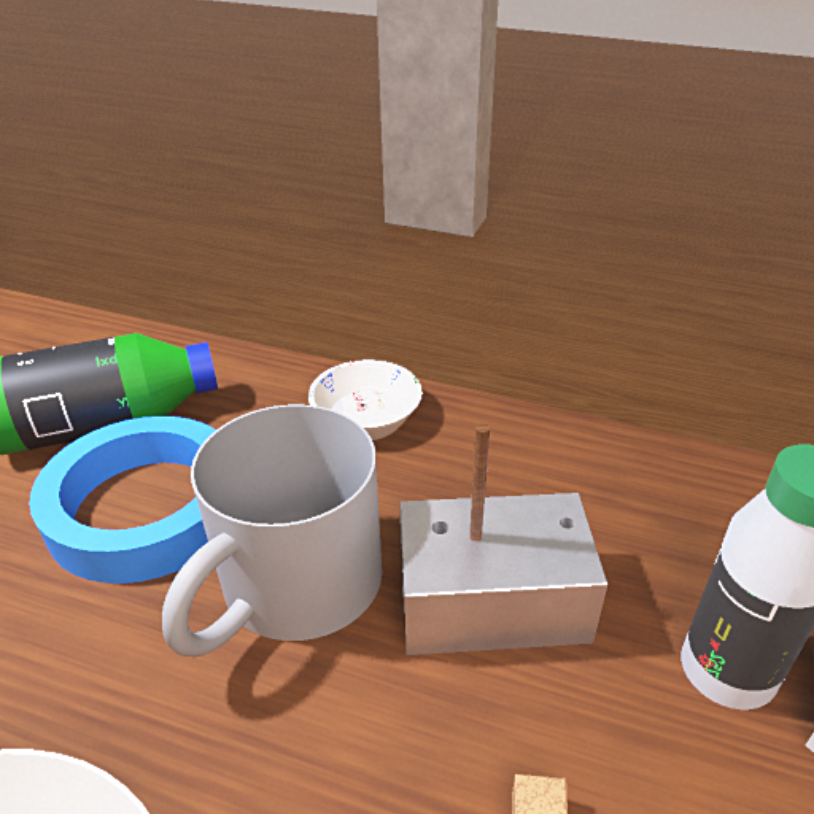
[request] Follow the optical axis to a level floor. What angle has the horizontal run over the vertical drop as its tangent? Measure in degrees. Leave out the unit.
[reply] 52
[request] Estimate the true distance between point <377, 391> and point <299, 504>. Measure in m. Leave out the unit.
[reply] 0.116
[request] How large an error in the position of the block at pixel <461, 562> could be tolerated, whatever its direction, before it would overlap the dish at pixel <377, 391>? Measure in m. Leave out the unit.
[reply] 0.086
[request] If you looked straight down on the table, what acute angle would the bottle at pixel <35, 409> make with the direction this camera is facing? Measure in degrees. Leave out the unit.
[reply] 72
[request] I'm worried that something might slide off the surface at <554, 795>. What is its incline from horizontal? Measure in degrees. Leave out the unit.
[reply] 0
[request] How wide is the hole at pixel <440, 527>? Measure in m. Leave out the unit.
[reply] 0.008
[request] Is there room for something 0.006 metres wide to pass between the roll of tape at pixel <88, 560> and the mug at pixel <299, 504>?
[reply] Yes
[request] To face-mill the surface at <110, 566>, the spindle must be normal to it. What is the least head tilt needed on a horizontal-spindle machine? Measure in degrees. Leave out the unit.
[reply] 0
